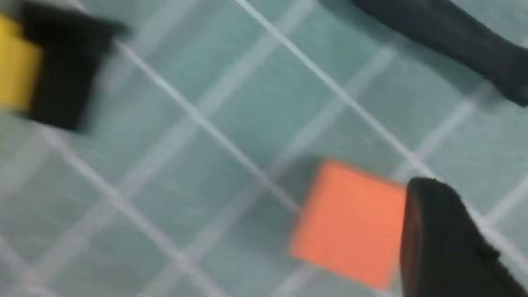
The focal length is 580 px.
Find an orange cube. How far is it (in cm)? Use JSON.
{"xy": [349, 224], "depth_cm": 22.8}
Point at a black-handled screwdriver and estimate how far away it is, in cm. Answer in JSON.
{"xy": [440, 29], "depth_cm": 23.6}
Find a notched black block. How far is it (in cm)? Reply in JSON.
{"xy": [67, 65], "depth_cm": 26.0}
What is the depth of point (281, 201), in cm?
26.7
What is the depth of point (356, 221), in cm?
22.8
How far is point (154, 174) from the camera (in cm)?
27.5
